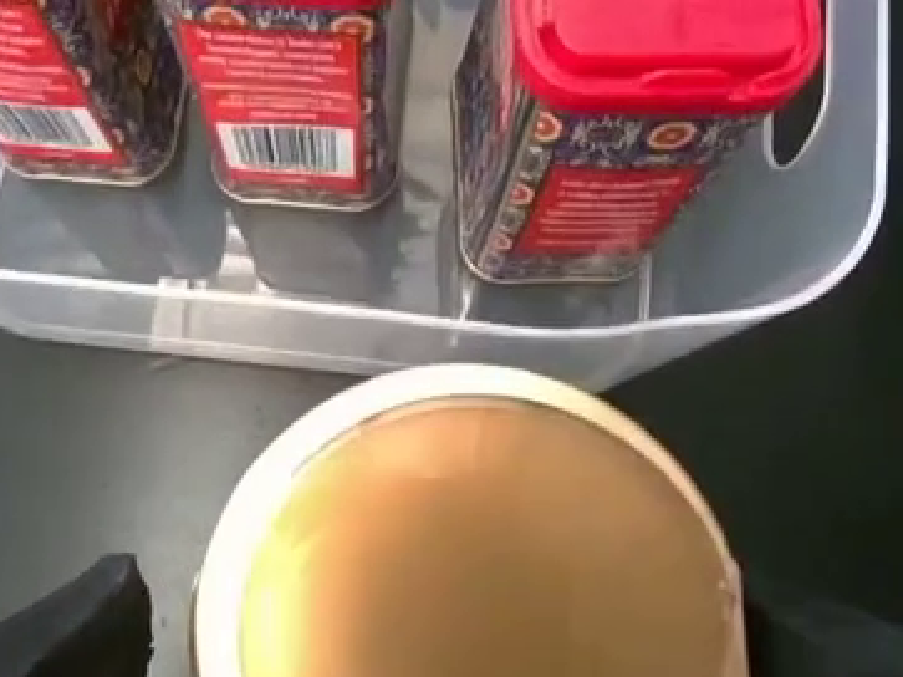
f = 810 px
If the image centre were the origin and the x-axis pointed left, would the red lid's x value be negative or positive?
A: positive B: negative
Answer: B
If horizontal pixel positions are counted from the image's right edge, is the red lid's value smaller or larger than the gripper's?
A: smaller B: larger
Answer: A
